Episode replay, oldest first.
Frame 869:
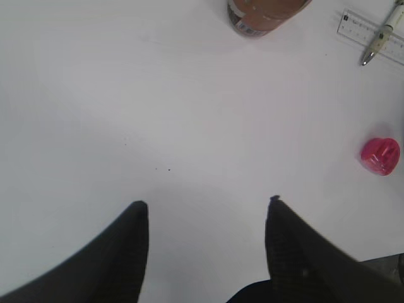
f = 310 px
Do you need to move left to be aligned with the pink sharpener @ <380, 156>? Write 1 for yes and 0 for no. 0
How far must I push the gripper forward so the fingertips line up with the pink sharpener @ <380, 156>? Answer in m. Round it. Roughly 0.22 meters
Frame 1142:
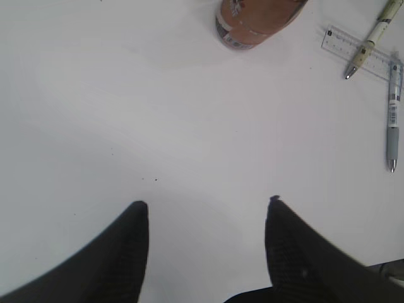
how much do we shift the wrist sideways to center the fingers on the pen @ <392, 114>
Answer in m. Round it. Right 0.23 meters
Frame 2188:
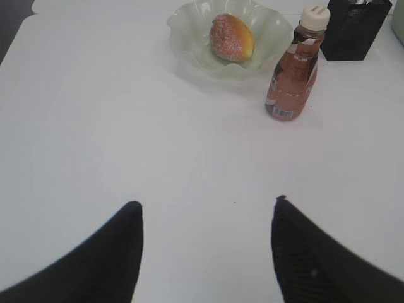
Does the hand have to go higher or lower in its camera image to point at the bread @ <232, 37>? Up
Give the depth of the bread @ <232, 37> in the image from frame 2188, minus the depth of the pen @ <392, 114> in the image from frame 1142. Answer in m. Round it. 0.13 meters
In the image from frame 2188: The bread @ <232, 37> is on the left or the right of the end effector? Right
